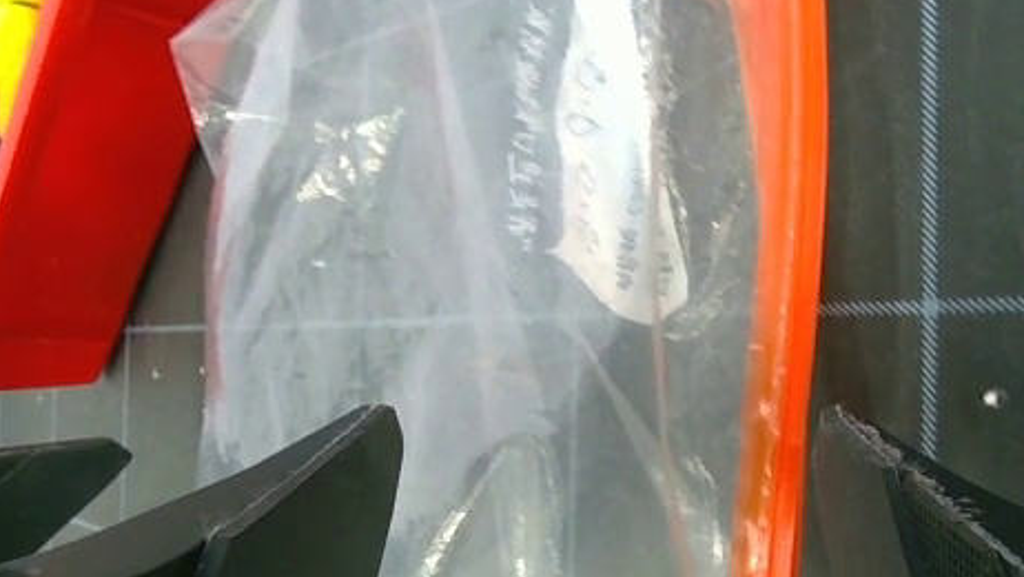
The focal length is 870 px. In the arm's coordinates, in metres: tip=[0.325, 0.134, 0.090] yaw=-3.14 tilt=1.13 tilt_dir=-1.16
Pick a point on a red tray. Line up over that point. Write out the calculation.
Red tray: pixel (63, 174)
Spot straight below the gripper: (732, 431)
Offset right in the picture ≈ -0.313 m
Offset up in the picture ≈ 0.103 m
Picture right, in the arm's axes = (cos(yaw), sin(yaw)) = (cos(-3.14), sin(-3.14)) = (-1.000, -0.002)
Picture up, in the arm's axes = (-sin(yaw), cos(yaw)) = (0.002, -1.000)
Move = offset right × picture right + offset up × picture up = -0.313 × (-1.000, -0.002) + 0.103 × (0.002, -1.000) = (0.313, -0.102) m
Goal = tip + move = (0.325, 0.134) + (0.313, -0.102) = (0.638, 0.032) m
Distance to move = √(0.313² + (-0.102)²) = 0.329 m
Already lined up (within 0.02 m)? 0.329 ≥ 0.02, so no
